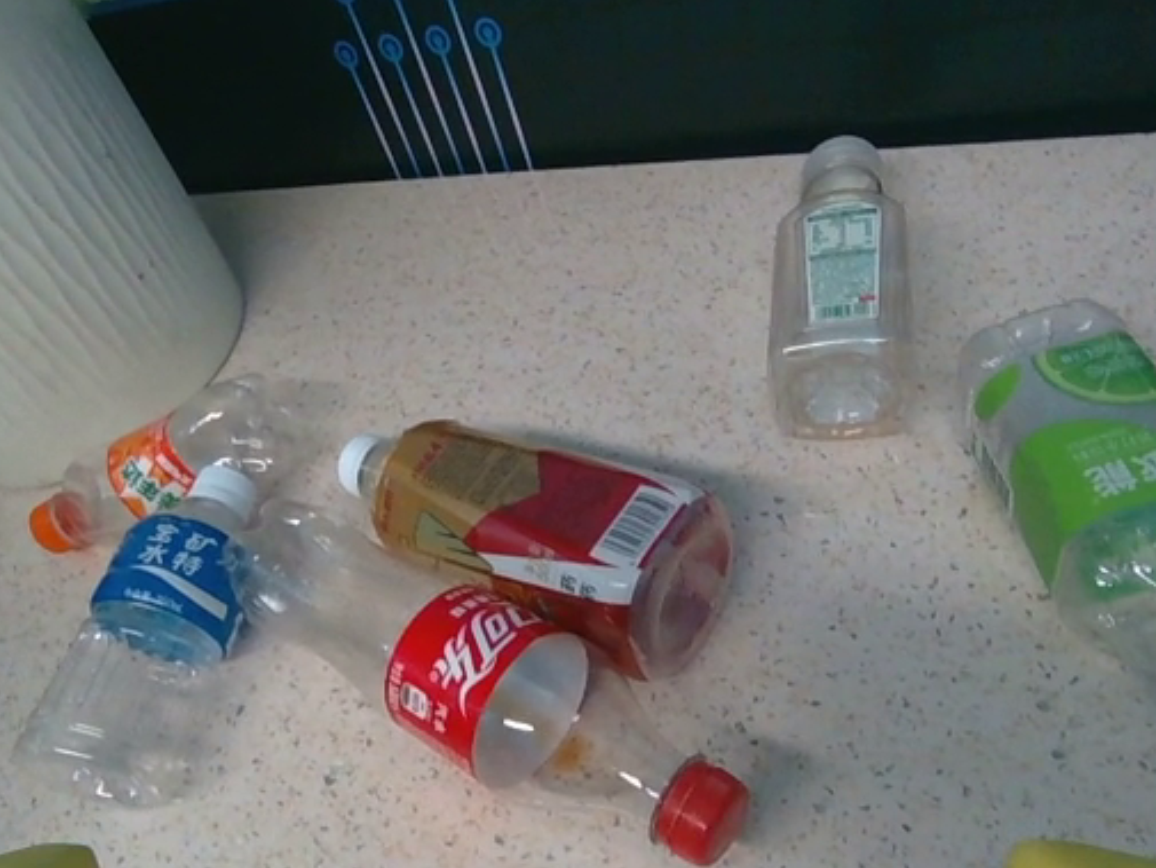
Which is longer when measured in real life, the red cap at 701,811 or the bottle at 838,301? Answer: The bottle.
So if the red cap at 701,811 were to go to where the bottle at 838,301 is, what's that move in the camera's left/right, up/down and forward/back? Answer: 2.8 inches right; 7.0 inches up; 3.4 inches forward.
